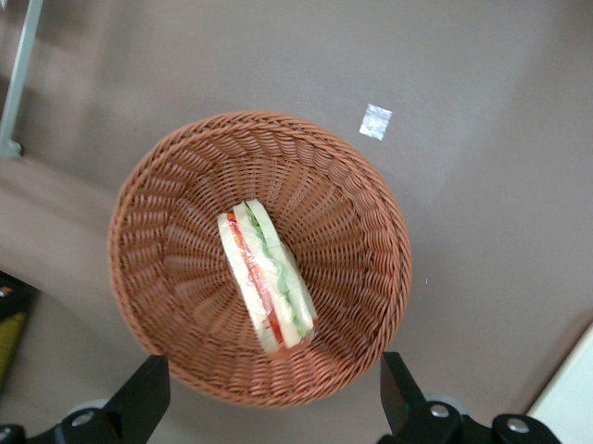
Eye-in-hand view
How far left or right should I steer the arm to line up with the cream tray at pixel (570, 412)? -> Approximately 31.3 centimeters right.
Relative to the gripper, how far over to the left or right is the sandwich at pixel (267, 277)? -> I'd say 1.4 centimeters left.
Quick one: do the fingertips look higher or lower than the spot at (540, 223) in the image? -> In the image, the fingertips appear lower than the spot at (540, 223).
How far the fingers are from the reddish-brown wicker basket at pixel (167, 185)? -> roughly 24.8 centimeters
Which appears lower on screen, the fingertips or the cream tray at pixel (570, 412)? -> The cream tray at pixel (570, 412) is lower in the image.
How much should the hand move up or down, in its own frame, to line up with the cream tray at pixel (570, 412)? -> The up/down move of the end effector in its own frame that lines it up with the cream tray at pixel (570, 412) is 18.9 centimeters down.
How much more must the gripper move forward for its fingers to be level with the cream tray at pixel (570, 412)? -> Close to 20.3 centimeters.
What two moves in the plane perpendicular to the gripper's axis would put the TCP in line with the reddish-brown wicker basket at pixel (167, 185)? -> The gripper should go 11.9 centimeters left and 6.1 centimeters up.
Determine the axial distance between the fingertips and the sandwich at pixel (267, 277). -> Around 13.7 centimeters forward.
